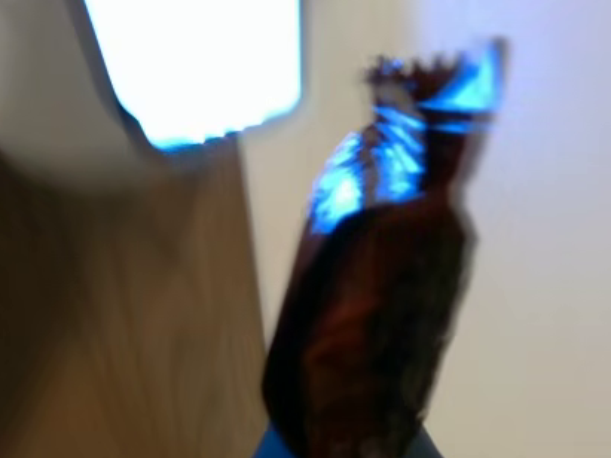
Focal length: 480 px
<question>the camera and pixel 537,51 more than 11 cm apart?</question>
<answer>yes</answer>
